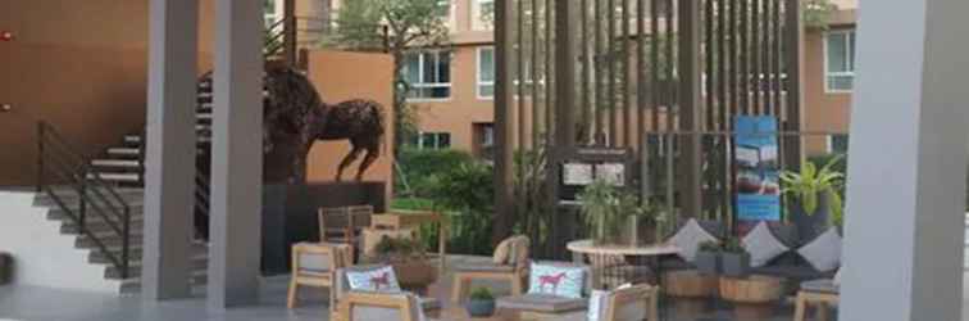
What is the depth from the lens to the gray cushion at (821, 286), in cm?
912.5
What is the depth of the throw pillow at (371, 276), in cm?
860.9
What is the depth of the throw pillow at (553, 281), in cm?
858.6
